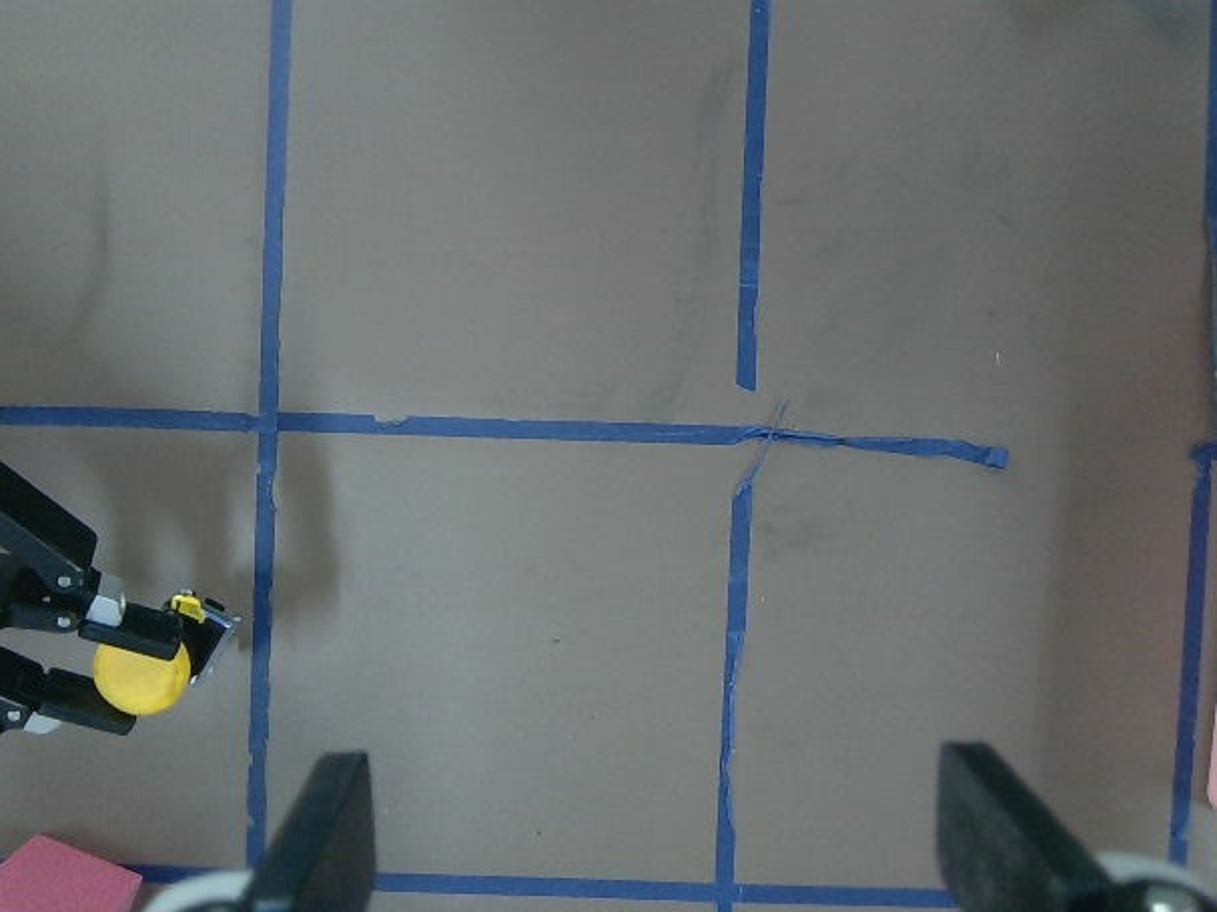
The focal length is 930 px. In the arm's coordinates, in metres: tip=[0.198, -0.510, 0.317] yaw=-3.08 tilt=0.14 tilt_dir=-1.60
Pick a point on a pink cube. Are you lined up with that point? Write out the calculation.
Pink cube: pixel (47, 876)
Spot straight below the gripper: (602, 568)
Gap right in the image ≈ -0.277 m
Gap up in the image ≈ -0.142 m
Image right, in the arm's axes = (cos(yaw), sin(yaw)) = (cos(-3.08), sin(-3.08)) = (-0.998, -0.062)
Image up, in the arm's axes = (-sin(yaw), cos(yaw)) = (0.062, -0.998)
Move = gap right × image right + gap up × image up = -0.277 × (-0.998, -0.062) + (-0.142) × (0.062, -0.998) = (0.268, 0.159) m
Target = tip + move = (0.198, -0.510) + (0.268, 0.159) = (0.466, -0.351) m
Distance to move = √(0.268² + 0.159²) = 0.312 m
Lined up (within 0.02 m)? 0.312 ≥ 0.02, so no
